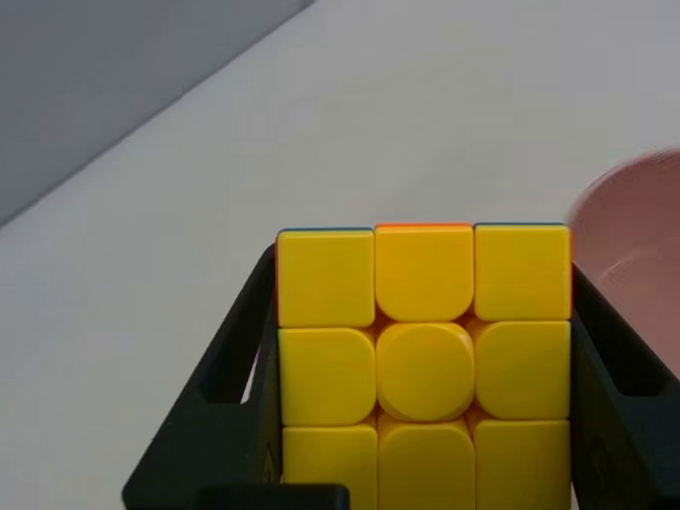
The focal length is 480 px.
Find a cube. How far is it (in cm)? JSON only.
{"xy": [324, 256], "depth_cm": 9.8}
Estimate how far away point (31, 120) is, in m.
0.295
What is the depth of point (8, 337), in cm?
30.1
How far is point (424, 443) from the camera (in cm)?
9.7
